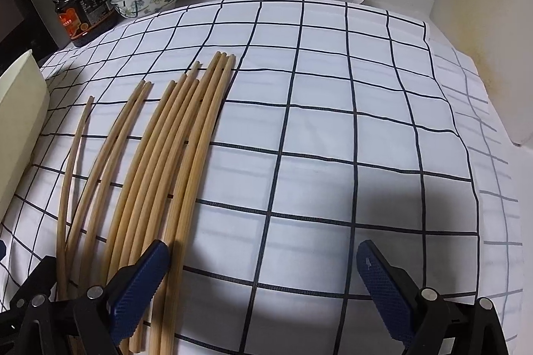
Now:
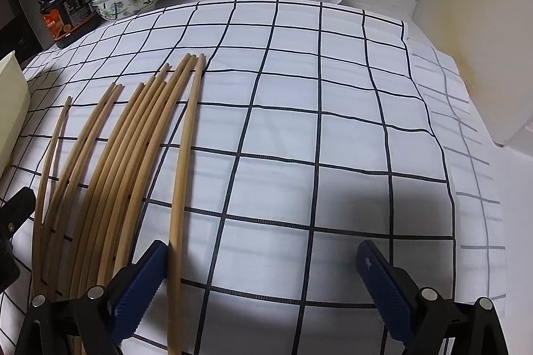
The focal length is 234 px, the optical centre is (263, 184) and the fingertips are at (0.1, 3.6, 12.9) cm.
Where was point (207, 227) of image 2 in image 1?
[253, 225]
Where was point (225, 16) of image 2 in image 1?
[252, 15]
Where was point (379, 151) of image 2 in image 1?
[411, 151]
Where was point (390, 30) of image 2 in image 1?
[413, 31]
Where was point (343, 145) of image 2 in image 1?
[378, 144]
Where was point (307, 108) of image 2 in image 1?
[343, 108]
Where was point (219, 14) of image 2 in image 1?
[245, 12]
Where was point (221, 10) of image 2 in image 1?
[247, 8]
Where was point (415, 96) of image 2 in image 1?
[440, 97]
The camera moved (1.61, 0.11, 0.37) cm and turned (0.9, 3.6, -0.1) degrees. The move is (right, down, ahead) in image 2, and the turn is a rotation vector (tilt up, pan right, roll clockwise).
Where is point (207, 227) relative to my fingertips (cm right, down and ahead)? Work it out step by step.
In image 1: (253, 225)
Lens distortion: small
Without the rotation = (253, 225) rotated by (-0.9, -3.6, 0.1) degrees = (238, 229)
Shift in x = 238 - 207 = 31 px
Pixels from centre = 238 - 263 = -25 px
Depth = (focal length * move right - pixels from centre * move ahead) / shift = (234 * 1.61 - (-25) * 0.37) / 31 = (376.74 - (-9.25)) / 31 = 385.99 / 31 = 12.5 cm
Right of the camera = (x - centre x) * depth / focal length = (207 - 263) * 12.5 / 234 = -3.0 cm
Down from the camera = (y - centre y) * depth / focal length = (227 - 184) * 12.5 / 234 = 2.3 cm
Offset = (right, down, depth) - fingertips = (-3.0, 2.3, 12.5) - (0.1, 3.6, 12.9) = (-3.1, -1.3, -0.4) cm
Is that point where the fingertips would close? maybe
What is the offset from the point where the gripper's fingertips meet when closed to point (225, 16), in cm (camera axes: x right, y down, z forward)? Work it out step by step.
In image 1: (252, 15)
Lens distortion: too large to triangulate
Depth by eye ~ 20.3 cm
Right of the camera ~ -4.0 cm
Down from the camera ~ -18.1 cm
Offset = (right, down, depth) - fingertips = (-4.0, -18.1, 20.3) - (0.1, 3.6, 12.9) = (-4.1, -21.7, 7.4) cm
Is that point where the fingertips would close? no
